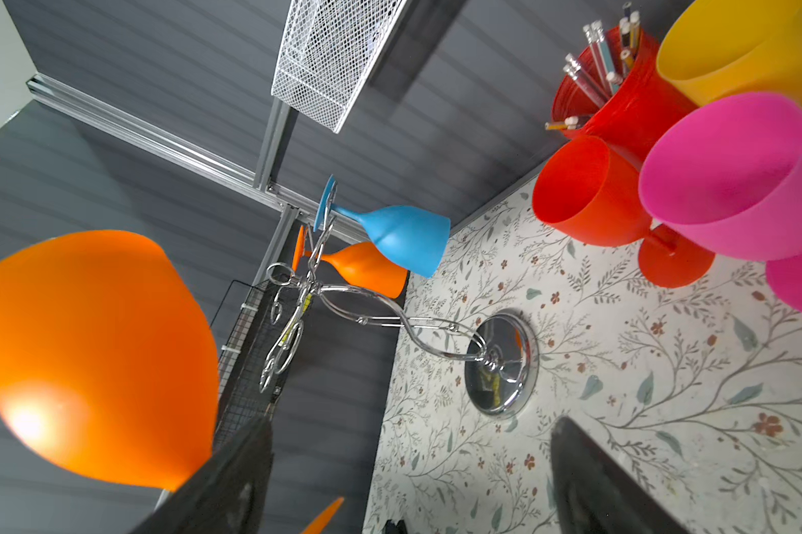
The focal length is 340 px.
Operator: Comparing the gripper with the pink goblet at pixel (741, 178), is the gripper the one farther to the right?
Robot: Nope
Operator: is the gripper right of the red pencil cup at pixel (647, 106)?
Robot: Nope
